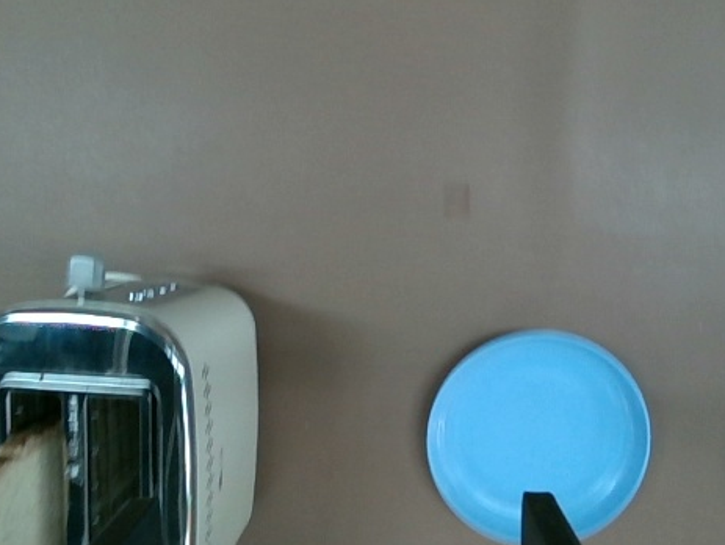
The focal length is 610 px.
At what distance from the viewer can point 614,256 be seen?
0.54m

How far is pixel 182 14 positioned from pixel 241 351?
0.30 metres

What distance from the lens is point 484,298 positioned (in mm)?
549

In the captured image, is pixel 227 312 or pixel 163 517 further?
pixel 227 312

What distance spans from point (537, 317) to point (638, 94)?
8.43 inches

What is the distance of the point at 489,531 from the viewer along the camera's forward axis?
0.55 meters

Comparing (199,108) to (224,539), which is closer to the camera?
(224,539)

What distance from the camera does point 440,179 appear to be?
543mm

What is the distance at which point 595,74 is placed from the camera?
0.52 metres

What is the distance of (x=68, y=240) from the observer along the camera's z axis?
22.67 inches

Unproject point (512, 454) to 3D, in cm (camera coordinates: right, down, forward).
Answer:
(13.9, 16.8, 55.2)

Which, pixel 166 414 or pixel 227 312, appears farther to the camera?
pixel 227 312

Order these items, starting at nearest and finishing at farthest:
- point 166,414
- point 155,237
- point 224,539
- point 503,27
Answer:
point 166,414 < point 224,539 < point 503,27 < point 155,237

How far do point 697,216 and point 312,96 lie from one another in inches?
14.17

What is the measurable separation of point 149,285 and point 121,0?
0.26m

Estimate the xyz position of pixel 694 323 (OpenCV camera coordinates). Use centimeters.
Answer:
(30.1, 4.6, 53.5)

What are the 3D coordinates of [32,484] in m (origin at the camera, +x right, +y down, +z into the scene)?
(-0.213, 0.137, 0.395)

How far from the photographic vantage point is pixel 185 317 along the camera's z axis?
1.418 feet

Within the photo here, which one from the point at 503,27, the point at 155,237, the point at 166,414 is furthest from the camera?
the point at 155,237

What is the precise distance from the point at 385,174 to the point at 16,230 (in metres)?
0.35

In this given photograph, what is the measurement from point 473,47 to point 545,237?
179mm

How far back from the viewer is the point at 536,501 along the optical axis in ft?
0.46

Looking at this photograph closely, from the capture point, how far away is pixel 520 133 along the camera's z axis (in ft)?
1.75
